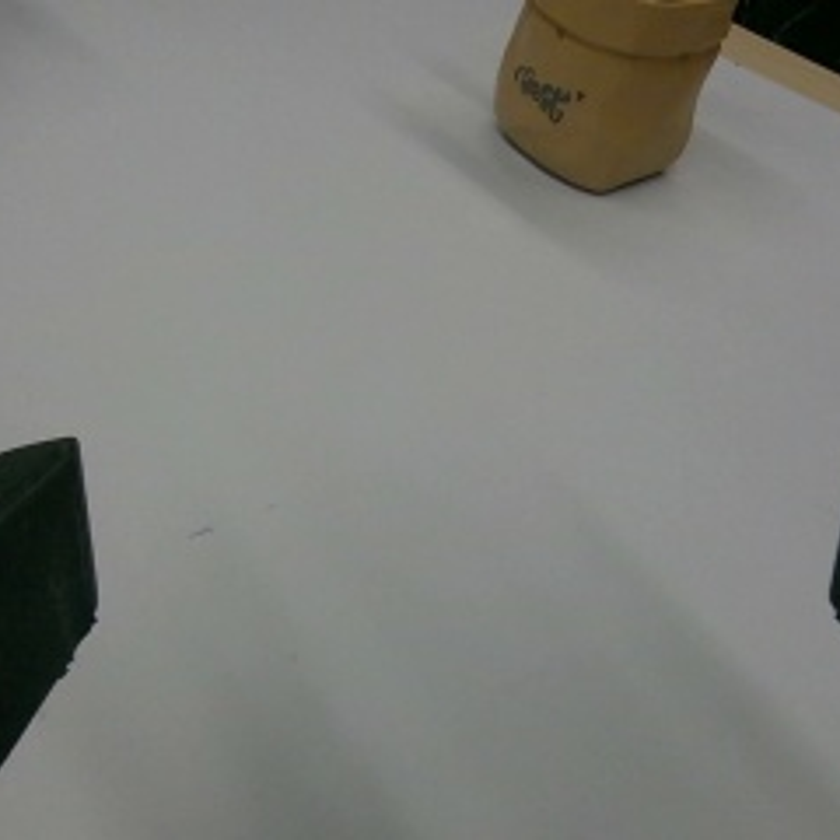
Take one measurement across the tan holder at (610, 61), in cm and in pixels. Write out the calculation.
Real size: about 7.9 cm
Opposite edges: (498, 96), (694, 96)
Size in the image = 694 - 498 = 196 px
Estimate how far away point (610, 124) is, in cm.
29.2
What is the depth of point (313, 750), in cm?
16.4
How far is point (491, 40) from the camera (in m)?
0.414
